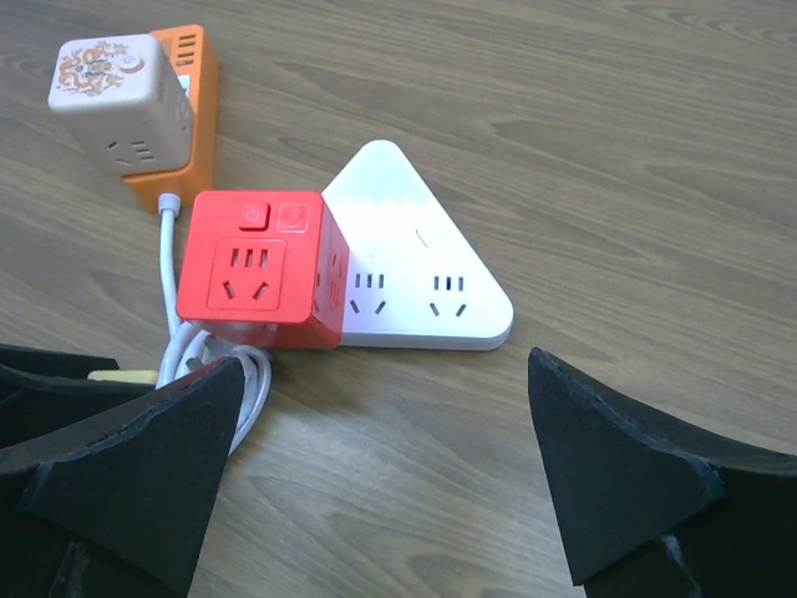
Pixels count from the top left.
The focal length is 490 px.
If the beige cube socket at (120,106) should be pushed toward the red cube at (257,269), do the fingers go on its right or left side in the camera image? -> left
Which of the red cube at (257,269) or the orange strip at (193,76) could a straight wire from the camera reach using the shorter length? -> the red cube
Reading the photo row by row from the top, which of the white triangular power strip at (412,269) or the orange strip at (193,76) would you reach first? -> the orange strip
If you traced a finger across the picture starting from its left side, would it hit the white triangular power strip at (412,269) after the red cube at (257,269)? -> yes
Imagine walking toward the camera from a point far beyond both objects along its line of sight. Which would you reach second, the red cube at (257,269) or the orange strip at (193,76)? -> the red cube
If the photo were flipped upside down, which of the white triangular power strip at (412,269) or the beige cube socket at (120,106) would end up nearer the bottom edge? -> the beige cube socket
